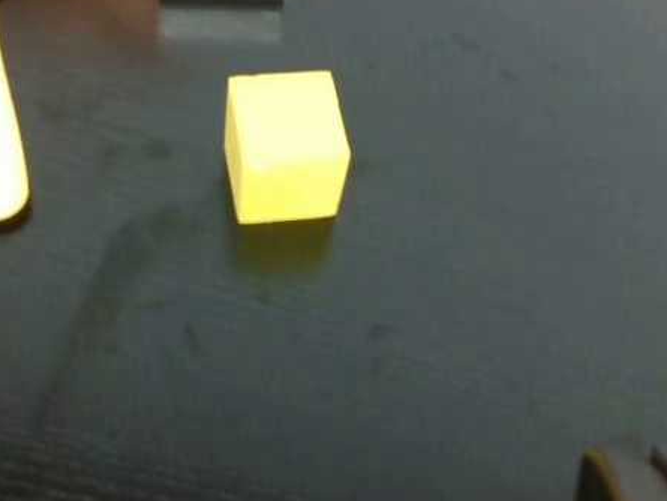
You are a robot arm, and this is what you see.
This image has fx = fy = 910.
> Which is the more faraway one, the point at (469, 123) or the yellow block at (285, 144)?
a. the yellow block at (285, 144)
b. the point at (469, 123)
b
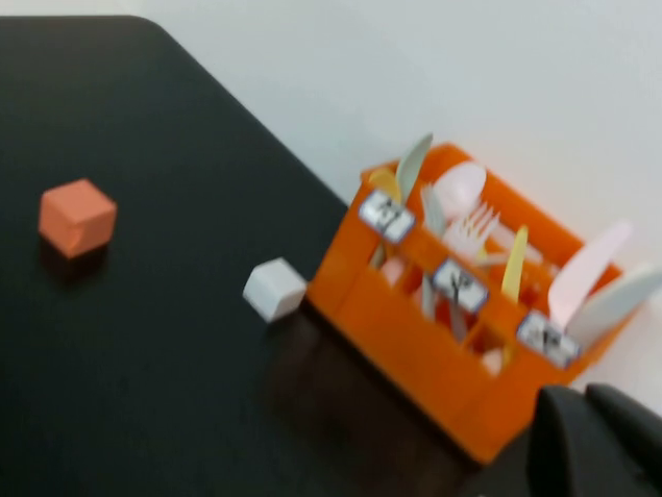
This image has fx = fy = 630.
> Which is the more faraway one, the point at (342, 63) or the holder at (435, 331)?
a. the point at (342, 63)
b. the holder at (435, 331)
a
